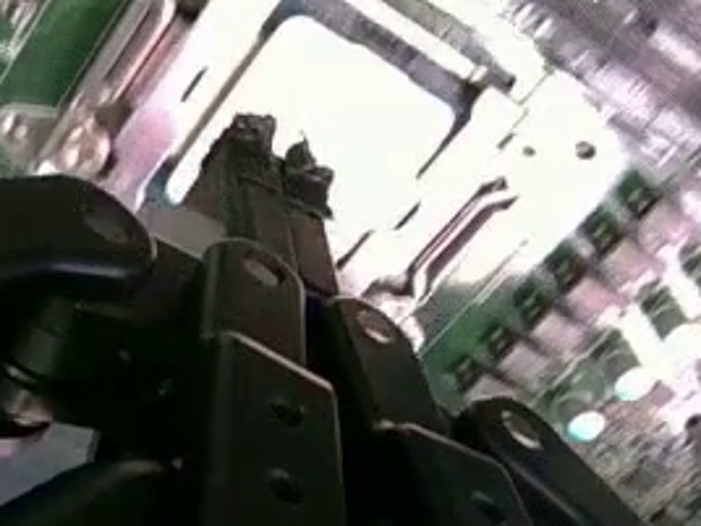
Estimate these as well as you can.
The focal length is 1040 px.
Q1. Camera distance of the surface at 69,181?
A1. 4.5 inches.

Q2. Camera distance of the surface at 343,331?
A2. 4.8 inches.

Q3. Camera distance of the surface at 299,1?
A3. 7.1 inches.

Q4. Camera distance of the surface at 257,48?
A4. 7.2 inches.

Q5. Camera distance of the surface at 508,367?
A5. 9.0 inches.

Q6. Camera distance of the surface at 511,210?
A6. 8.4 inches.

